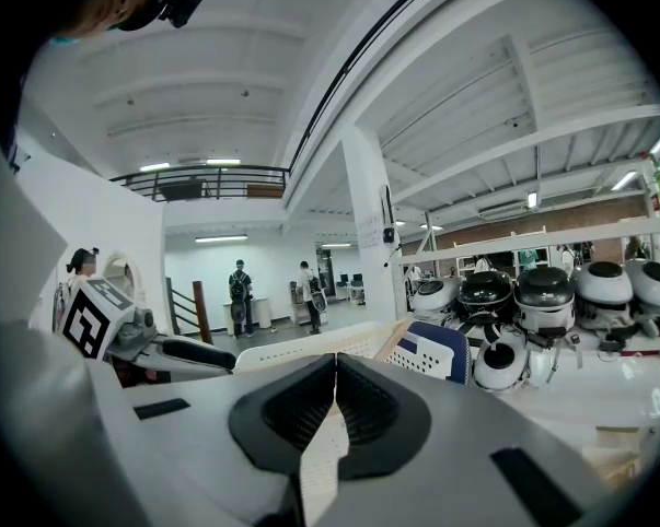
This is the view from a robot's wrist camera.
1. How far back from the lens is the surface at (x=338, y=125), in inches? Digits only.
52.7
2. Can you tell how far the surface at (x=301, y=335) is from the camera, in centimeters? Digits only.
326.7
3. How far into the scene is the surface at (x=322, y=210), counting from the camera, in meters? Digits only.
3.626
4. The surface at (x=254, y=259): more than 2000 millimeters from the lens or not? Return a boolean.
True
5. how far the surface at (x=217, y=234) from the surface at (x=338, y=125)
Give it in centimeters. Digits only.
379.9
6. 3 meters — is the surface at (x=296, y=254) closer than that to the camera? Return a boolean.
False
